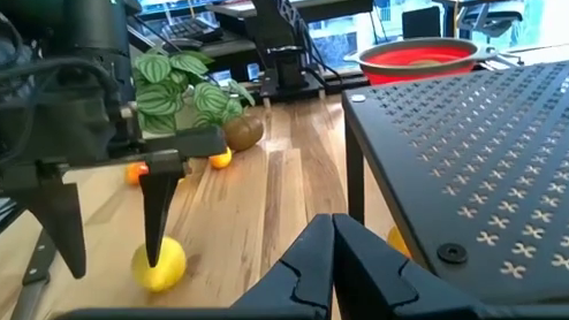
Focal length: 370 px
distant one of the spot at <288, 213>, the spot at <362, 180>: spot at <288, 213>
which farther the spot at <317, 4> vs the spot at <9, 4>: spot at <317, 4>
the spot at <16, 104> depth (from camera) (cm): 21.2
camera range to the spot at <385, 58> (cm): 69.4
